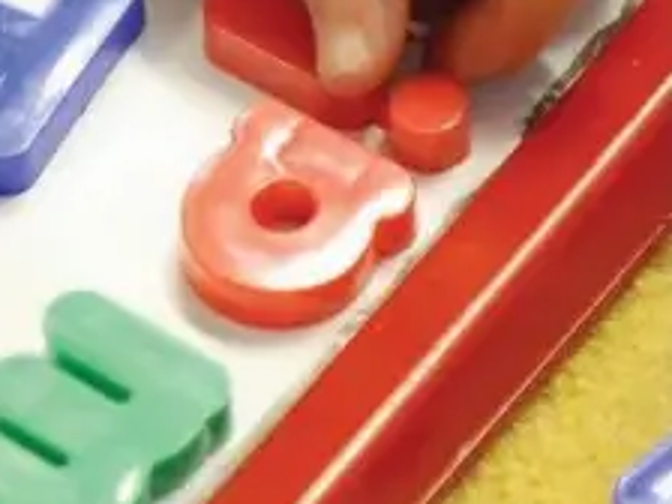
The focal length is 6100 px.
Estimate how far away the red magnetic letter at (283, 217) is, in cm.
68.7
